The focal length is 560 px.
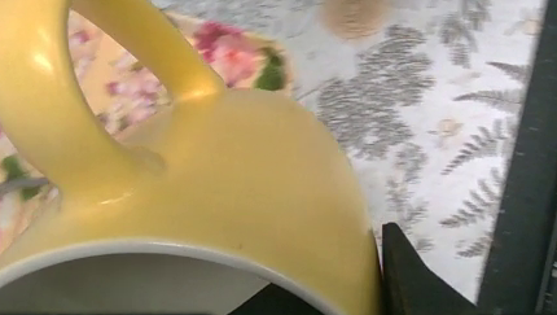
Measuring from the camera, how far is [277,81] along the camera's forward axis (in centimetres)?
34.3

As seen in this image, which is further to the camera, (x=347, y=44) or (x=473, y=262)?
(x=347, y=44)

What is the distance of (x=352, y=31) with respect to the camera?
33.1cm

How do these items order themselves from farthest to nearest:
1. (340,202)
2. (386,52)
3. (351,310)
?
(386,52) → (340,202) → (351,310)

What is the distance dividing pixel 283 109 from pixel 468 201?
0.198m

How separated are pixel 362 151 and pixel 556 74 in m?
0.119

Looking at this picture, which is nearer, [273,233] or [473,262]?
[273,233]

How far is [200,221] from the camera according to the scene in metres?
0.092

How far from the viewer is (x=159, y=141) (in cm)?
11.2

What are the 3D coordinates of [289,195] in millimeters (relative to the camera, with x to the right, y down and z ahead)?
(2, 7, 106)

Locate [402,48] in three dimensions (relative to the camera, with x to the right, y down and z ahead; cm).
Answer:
(7.3, -6.4, 32.1)

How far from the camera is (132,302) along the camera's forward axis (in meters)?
0.135

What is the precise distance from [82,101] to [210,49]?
0.898ft

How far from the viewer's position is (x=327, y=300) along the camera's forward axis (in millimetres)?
89

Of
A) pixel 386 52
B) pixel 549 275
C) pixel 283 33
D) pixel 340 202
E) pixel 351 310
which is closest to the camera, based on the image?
pixel 351 310

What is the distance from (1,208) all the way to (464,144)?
0.999ft

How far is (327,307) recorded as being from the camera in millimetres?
88

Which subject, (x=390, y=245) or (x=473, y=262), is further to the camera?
(x=473, y=262)

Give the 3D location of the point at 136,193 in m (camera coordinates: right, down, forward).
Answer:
(-0.023, 0.006, 0.098)

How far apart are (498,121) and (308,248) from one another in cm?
24.0

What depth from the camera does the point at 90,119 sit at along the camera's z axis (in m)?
0.092

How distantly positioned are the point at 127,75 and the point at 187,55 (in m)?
0.256

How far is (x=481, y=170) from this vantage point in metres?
0.303
